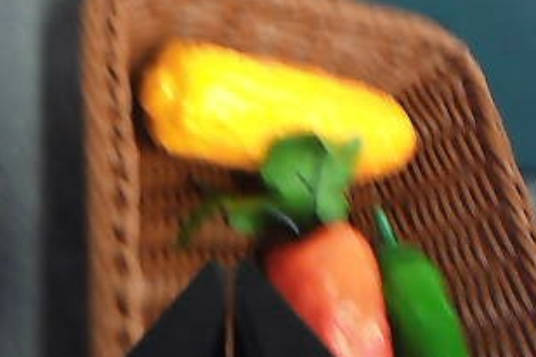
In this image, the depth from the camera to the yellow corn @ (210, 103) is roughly 29 cm.
